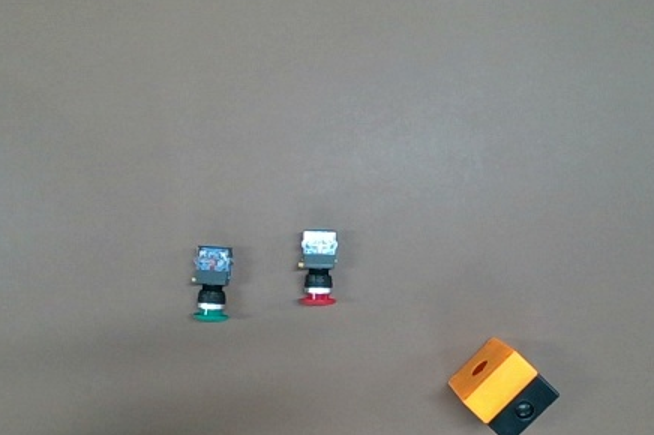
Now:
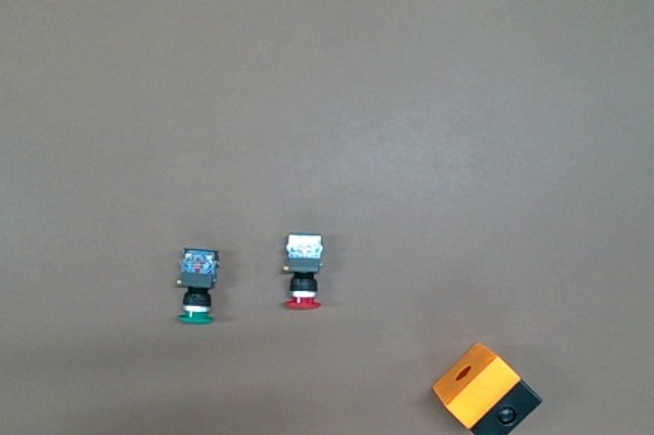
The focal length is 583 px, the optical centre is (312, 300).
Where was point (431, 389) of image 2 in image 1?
[447, 384]
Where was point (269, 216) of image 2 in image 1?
[283, 213]
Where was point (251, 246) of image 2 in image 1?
[265, 243]
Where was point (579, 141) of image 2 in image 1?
[594, 134]
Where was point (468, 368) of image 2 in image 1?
[484, 363]
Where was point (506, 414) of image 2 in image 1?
[523, 409]
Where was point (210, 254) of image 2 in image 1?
[225, 251]
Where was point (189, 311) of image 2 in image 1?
[204, 308]
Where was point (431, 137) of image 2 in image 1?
[445, 131]
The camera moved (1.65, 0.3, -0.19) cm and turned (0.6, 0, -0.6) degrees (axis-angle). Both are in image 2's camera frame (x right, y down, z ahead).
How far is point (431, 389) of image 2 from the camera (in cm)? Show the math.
In image 1: (447, 384)
Lens distortion: small
Without the rotation = (447, 384) rotated by (-0.6, 0, 0.6) degrees = (446, 392)
Parallax in x = 446 - 431 = 15 px
Pixels from centre = 446 - 312 = 134 px
Depth = (focal length * move right - pixels from centre * move ahead) / parallax = (583 * 1.65 - 134 * (-0.19)) / 15 = (961.95 - (-25.46)) / 15 = 987.41 / 15 = 65.8 cm
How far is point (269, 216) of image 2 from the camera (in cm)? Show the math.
In image 1: (283, 213)
Lens distortion: small
Without the rotation = (283, 213) rotated by (-0.6, 0, 0.6) degrees = (284, 219)
Parallax in x = 284 - 269 = 15 px
Pixels from centre = 284 - 312 = -28 px
Depth = (focal length * move right - pixels from centre * move ahead) / parallax = (583 * 1.65 - (-28) * (-0.19)) / 15 = (961.95 - 5.32) / 15 = 956.63 / 15 = 63.8 cm
